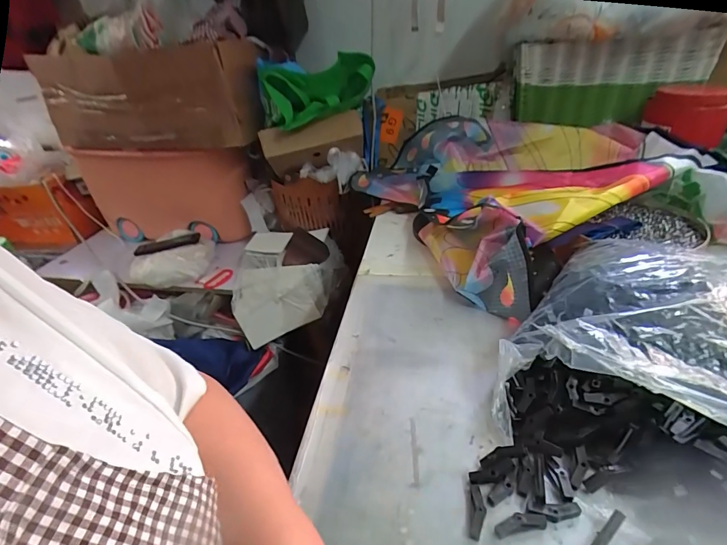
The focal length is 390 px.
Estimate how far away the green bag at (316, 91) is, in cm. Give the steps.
Opposite edges: (259, 87), (373, 75)
Actual size ~ 24.9 cm
Apparent size = sqrt((373 - 259)**2 + (87 - 75)**2) = 115 px
Distance = focal length * actual size / apparent size = 390 * 24.9 / 115 = 84.4 cm
